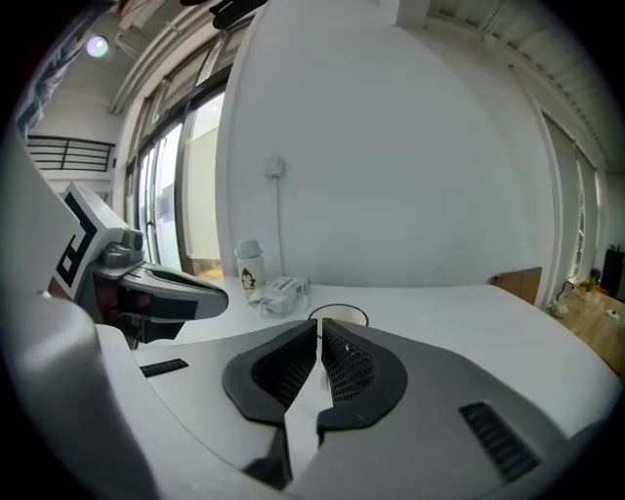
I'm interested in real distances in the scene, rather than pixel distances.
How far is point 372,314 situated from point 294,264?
16.35 inches

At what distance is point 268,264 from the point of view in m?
0.690

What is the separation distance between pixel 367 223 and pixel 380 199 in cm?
10.6

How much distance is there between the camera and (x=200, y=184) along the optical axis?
3.749 ft

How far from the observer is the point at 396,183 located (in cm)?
50.9

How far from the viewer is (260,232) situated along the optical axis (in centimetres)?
67.4

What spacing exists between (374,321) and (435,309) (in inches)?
6.90

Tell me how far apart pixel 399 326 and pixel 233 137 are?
1.066m

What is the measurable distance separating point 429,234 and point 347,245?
1.126 ft

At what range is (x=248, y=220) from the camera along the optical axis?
679mm

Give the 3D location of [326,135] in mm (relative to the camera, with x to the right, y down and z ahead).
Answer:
(41, -482, 534)

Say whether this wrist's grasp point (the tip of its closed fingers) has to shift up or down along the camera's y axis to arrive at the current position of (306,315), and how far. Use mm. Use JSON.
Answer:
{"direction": "down", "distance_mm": 113}

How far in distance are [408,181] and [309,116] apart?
0.517 metres

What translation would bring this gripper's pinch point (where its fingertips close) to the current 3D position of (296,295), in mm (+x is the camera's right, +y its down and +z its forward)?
(-48, 73, 277)

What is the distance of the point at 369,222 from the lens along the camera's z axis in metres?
0.557

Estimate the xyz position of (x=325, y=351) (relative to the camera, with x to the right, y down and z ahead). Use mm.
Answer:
(6, 74, 94)

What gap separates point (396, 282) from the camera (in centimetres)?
56.6

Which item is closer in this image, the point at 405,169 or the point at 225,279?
the point at 405,169

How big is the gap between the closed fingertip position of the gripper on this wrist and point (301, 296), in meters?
0.318

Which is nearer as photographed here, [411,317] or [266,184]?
[411,317]

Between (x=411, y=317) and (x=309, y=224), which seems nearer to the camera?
(x=411, y=317)

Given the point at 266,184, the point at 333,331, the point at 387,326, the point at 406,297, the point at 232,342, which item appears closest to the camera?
the point at 232,342

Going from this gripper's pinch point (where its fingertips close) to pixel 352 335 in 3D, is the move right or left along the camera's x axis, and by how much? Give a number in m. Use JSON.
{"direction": "right", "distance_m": 0.028}

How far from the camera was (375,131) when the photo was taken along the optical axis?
1.604ft

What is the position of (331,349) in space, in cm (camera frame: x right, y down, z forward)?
(1.0, 6.8, 8.8)

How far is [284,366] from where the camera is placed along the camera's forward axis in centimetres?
6.5

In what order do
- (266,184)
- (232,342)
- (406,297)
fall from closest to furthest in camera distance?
1. (232,342)
2. (406,297)
3. (266,184)
